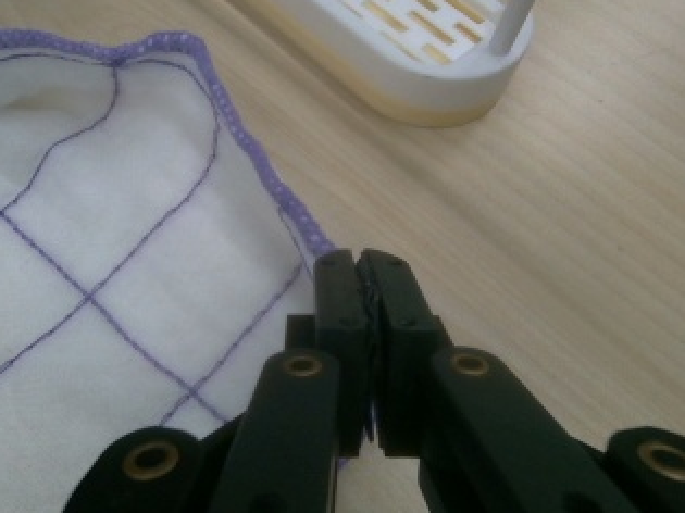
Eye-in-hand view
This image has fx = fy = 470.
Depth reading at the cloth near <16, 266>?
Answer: The range from the camera to the cloth near <16, 266> is 142 millimetres.
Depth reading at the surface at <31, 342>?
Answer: The range from the camera to the surface at <31, 342> is 133 millimetres.
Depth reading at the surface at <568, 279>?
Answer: The range from the camera to the surface at <568, 279> is 158 millimetres.
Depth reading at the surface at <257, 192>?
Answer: The range from the camera to the surface at <257, 192> is 161 millimetres.
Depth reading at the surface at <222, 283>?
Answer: The range from the camera to the surface at <222, 283> is 146 millimetres.
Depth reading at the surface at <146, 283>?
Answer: The range from the camera to the surface at <146, 283> is 144 millimetres.
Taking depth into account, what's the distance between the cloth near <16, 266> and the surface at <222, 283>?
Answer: The actual distance between the cloth near <16, 266> and the surface at <222, 283> is close to 66 millimetres.
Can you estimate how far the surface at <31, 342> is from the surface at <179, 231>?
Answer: The straight-line distance between the surface at <179, 231> and the surface at <31, 342> is 54 millimetres.
